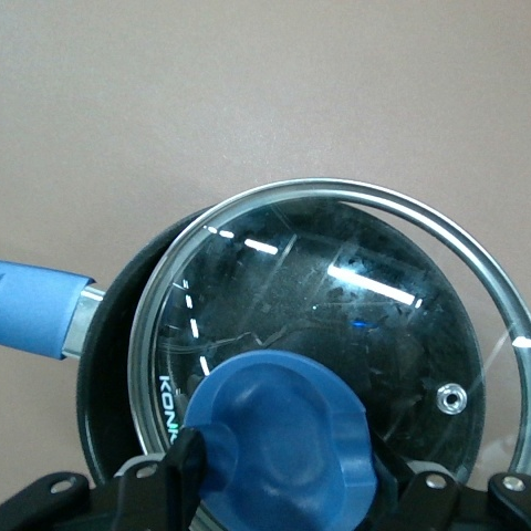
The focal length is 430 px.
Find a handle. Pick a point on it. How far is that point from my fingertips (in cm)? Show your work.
Where the fingertips would meet: at (282, 432), depth: about 16.4 cm
Handle: at (10, 304), depth: about 17.9 cm
Ahead = object depth - fingertip depth = 17.9 - 16.4 = 1.5 cm
Right of the fingertips: about -11.6 cm
Down from the fingertips: about -4.8 cm
Distance = sqrt(ahead^2 + right^2 + down^2) = sqrt(1.5^2 + (-11.6)^2 + (-4.8)^2) = 12.6 cm
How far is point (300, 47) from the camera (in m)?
0.260
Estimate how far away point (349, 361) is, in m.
0.175
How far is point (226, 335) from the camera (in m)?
0.181
